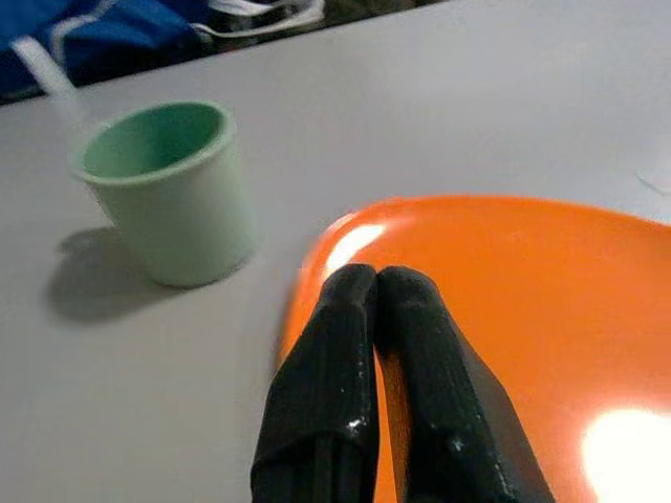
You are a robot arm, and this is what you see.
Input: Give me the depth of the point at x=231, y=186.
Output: 232 mm
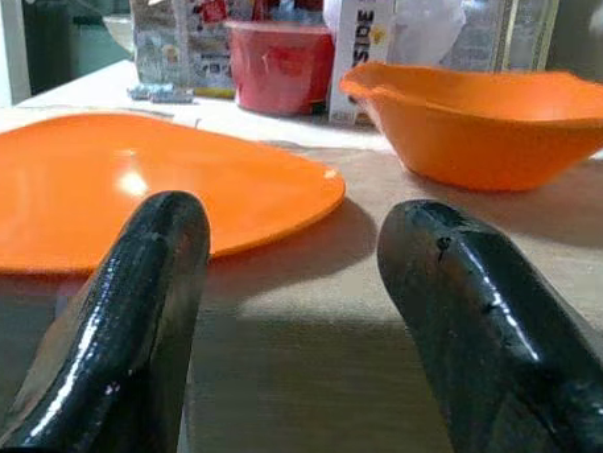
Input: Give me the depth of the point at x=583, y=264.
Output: 250 mm
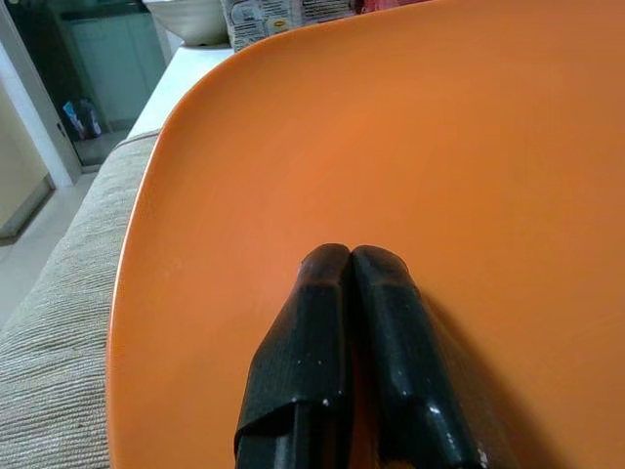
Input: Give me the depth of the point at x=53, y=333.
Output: 125 mm
